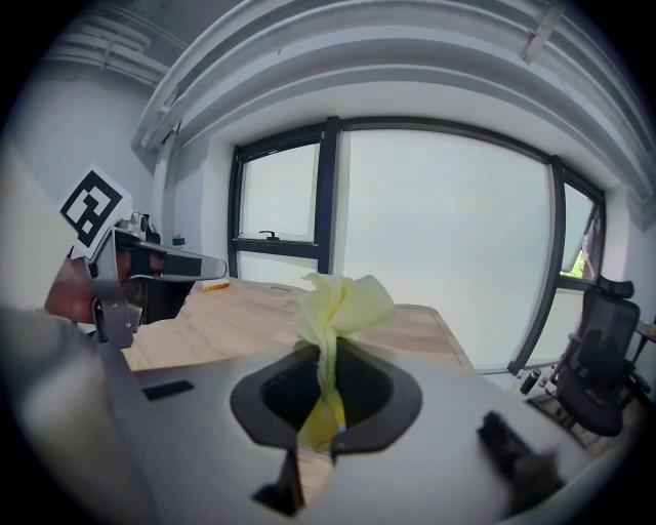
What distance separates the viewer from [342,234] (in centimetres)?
101.3

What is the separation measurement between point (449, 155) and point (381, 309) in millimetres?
1151

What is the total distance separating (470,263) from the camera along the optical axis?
75.7 centimetres

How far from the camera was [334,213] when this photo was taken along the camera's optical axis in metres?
0.945

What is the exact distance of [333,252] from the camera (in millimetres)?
1005

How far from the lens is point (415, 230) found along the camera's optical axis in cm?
85.4

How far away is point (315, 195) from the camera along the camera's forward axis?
3.343 ft

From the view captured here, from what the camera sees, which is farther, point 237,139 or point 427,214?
point 237,139

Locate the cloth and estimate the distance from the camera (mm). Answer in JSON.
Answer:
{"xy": [341, 299], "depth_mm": 106}

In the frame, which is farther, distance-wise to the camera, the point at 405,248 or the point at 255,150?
the point at 255,150

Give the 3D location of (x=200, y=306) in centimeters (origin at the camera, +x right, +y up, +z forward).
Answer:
(-48.4, -16.0, 46.3)

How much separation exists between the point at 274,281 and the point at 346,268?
0.612 m

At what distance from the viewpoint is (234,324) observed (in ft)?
1.311

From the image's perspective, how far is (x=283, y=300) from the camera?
1.939ft

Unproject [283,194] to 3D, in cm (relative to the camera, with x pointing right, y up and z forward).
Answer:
(-36.6, 52.8, 110.5)

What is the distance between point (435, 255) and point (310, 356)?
3.263ft

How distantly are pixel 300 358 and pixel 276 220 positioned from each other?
123.1 centimetres

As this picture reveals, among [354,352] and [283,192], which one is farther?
[283,192]
